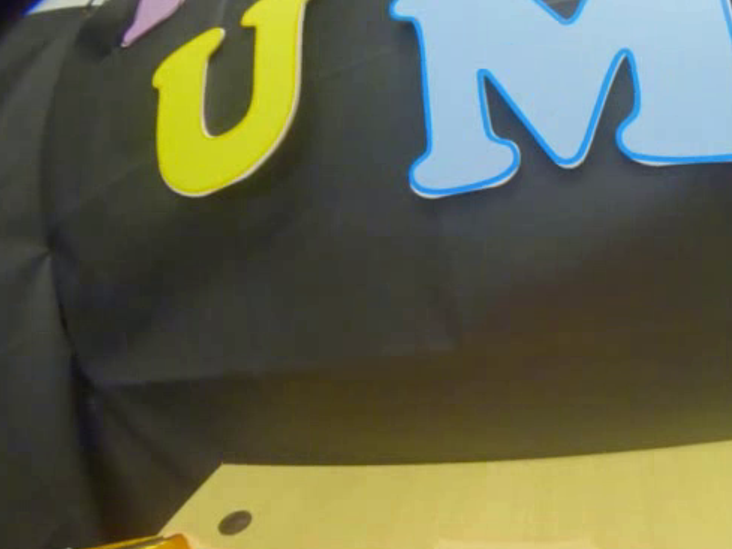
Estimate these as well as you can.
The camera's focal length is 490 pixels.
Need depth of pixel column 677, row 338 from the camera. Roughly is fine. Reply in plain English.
Pixel column 677, row 338 is at a depth of 38 centimeters.
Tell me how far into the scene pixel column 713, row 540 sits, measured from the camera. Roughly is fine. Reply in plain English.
The range from the camera to pixel column 713, row 540 is 26 centimeters.
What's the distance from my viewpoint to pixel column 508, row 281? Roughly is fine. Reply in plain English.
Pixel column 508, row 281 has a depth from the camera of 44 centimeters.
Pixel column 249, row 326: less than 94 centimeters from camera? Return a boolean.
true
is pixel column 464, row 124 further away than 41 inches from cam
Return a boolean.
false
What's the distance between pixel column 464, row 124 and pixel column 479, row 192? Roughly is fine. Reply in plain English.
As the crow flies, pixel column 464, row 124 to pixel column 479, row 192 is 8 centimeters.
